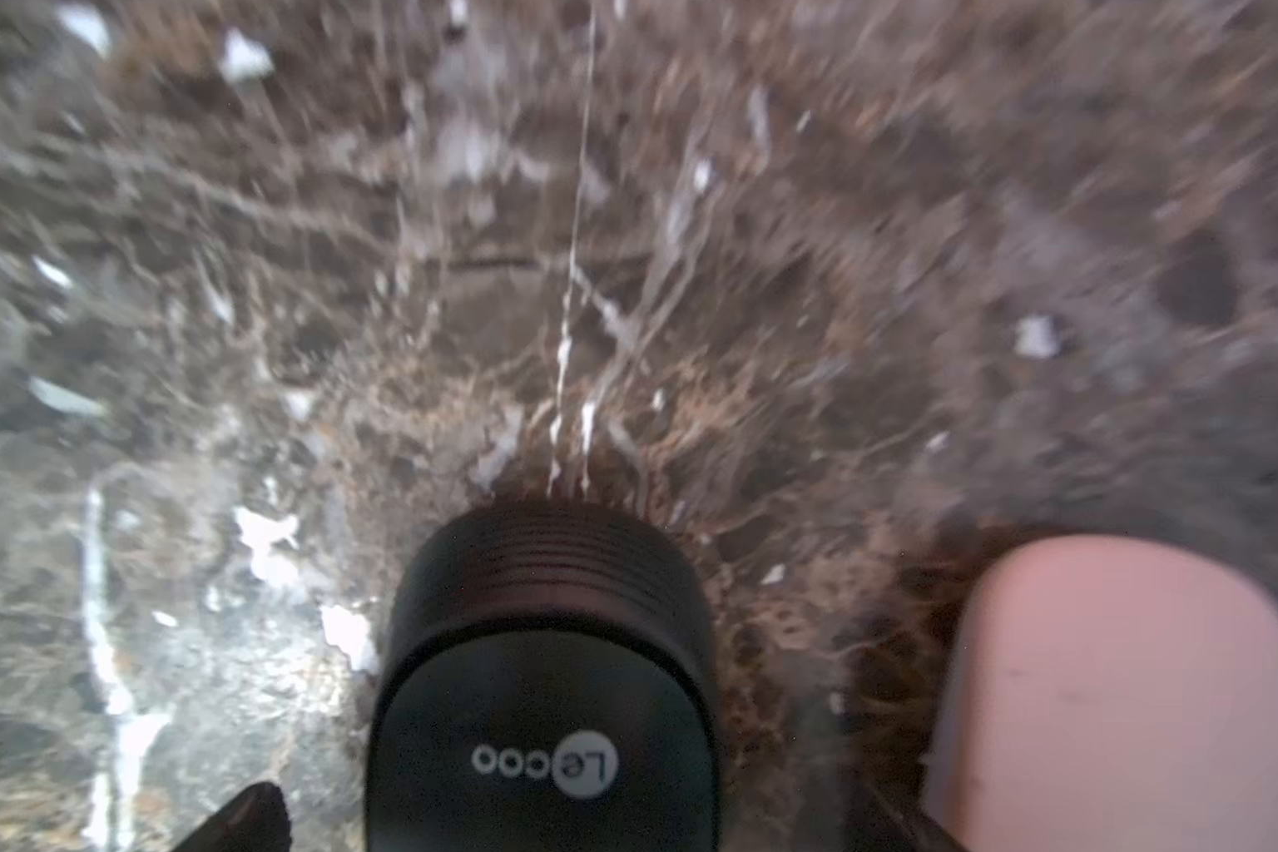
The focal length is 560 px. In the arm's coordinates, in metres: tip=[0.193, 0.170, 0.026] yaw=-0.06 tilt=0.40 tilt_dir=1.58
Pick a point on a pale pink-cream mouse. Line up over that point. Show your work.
Pale pink-cream mouse: pixel (1120, 738)
Going straight down, the gripper lands at: (565, 809)
Gap right in the picture: about 0.091 m
Gap up in the picture: about 0.014 m
Picture right, in the arm's axes = (cos(yaw), sin(yaw)) = (cos(-0.06), sin(-0.06)) = (0.998, -0.060)
Picture up, in the arm's axes = (-sin(yaw), cos(yaw)) = (0.060, 0.998)
Move = gap right * picture right + gap up * picture up = 0.091 * (0.998, -0.060) + 0.014 * (0.060, 0.998) = (0.092, 0.009) m
Target = tip + move = (0.193, 0.170) + (0.092, 0.009) = (0.285, 0.179) m
Distance to move = sqrt(0.092^2 + 0.009^2) = 0.092 m
Lined up already (within 0.02 m)? 0.092 >= 0.02, so no
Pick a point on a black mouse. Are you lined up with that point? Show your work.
Black mouse: pixel (541, 738)
Going straight down, the gripper lands at: (565, 809)
Gap right in the picture: about -0.003 m
Gap up in the picture: about 0.020 m
Picture right, in the arm's axes = (cos(yaw), sin(yaw)) = (cos(-0.06), sin(-0.06)) = (0.998, -0.060)
Picture up, in the arm's axes = (-sin(yaw), cos(yaw)) = (0.060, 0.998)
Move = gap right * picture right + gap up * picture up = -0.003 * (0.998, -0.060) + 0.020 * (0.060, 0.998) = (-0.002, 0.020) m
Target = tip + move = (0.193, 0.170) + (-0.002, 0.020) = (0.191, 0.190) m
Distance to move = sqrt((-0.002)^2 + 0.020^2) = 0.02010 m
Lined up (within 0.02 m)? 0.02010 >= 0.02, so no
